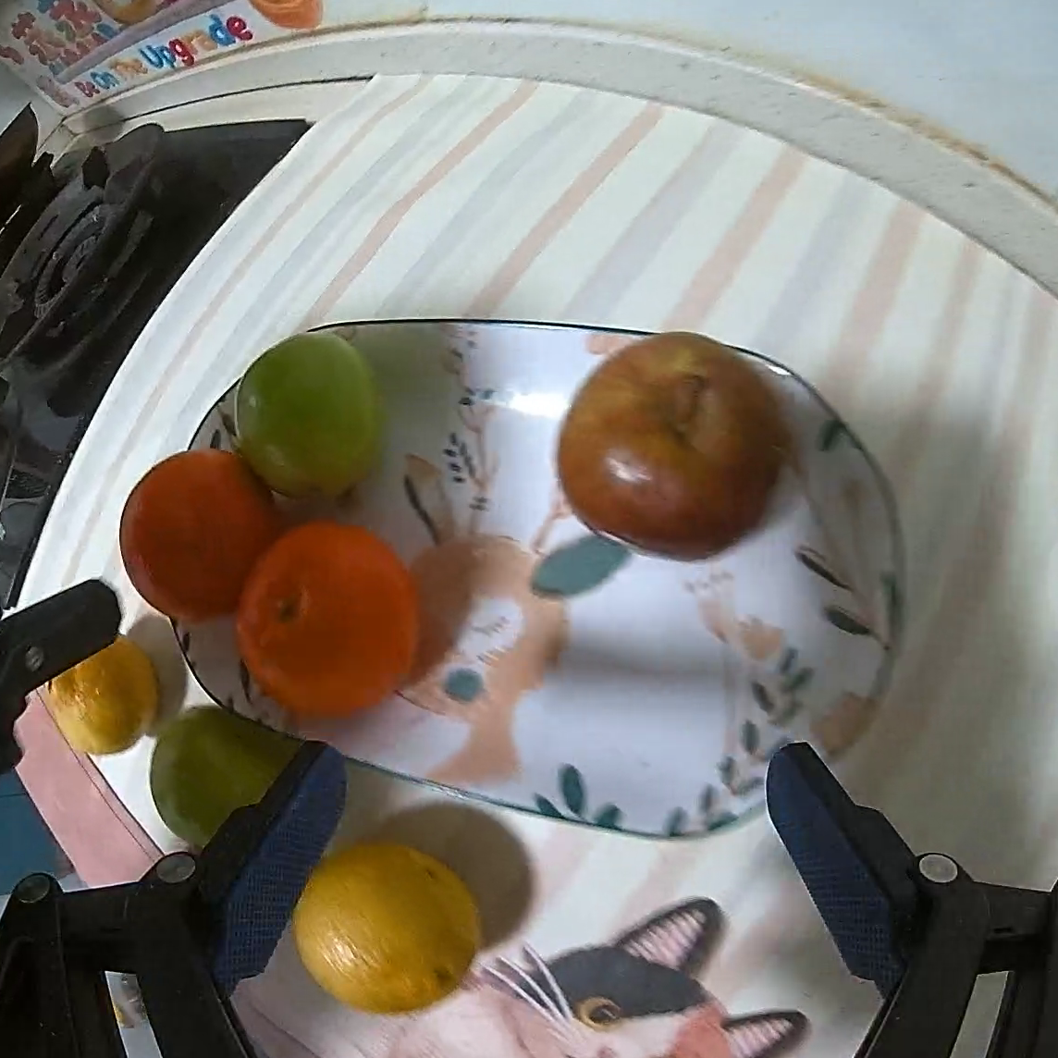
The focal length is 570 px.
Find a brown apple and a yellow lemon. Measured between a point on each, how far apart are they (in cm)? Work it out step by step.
Brown apple: pixel (673, 445), depth ≈ 13.6 cm
Yellow lemon: pixel (385, 925), depth ≈ 14.2 cm
Offset across the image ≈ 15.5 cm
Depth offset = 14.2 - 13.6 = 0.6 cm
Distance = √(offset across the image² + depth offset²) = √(15.5² + 0.6²) = 15.5 cm
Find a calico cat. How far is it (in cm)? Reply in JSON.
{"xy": [616, 1029], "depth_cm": 17.4}
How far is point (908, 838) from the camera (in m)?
0.166
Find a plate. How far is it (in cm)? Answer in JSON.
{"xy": [611, 687], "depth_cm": 18.5}
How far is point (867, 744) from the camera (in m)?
0.174
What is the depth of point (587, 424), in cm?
14.3
